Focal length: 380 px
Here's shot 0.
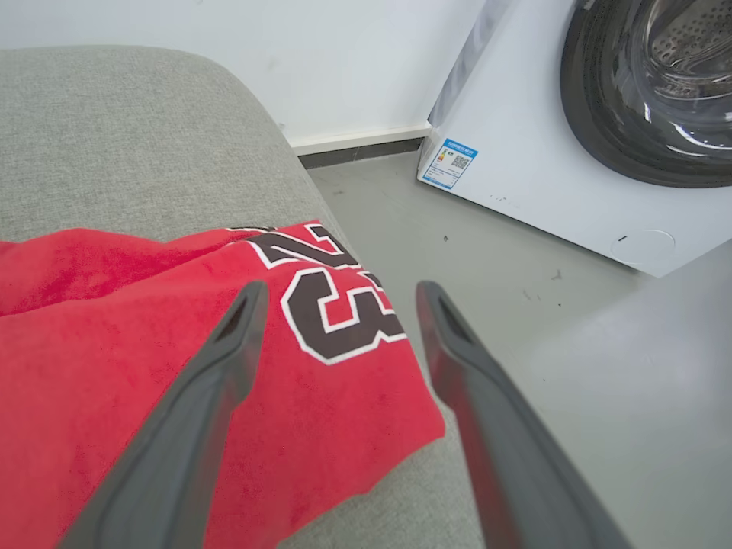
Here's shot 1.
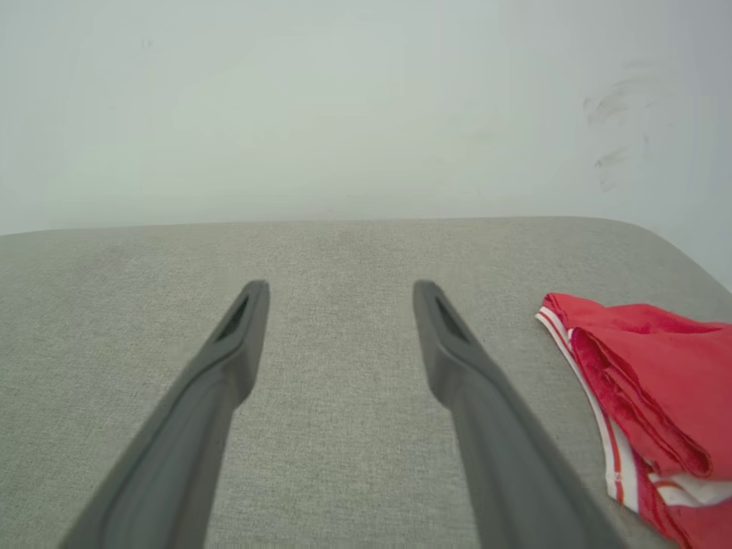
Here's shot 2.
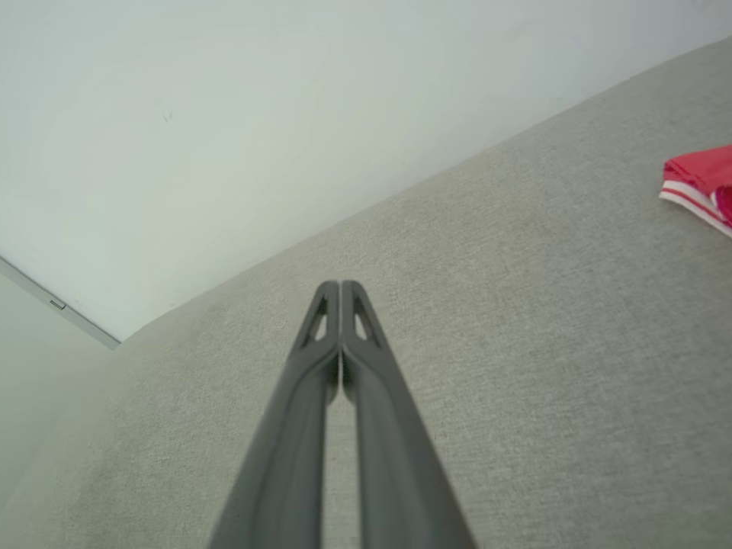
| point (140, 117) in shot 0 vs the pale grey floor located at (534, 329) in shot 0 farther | pale grey floor located at (534, 329) in shot 0 |
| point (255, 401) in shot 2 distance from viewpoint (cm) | 32 |
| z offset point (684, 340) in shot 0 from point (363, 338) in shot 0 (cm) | 69 |
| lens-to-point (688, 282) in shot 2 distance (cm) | 21 |
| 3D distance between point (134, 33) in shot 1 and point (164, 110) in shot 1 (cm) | 12 |
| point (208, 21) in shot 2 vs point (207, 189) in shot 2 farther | point (207, 189) in shot 2 |
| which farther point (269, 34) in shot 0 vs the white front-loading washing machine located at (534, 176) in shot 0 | white front-loading washing machine located at (534, 176) in shot 0 |
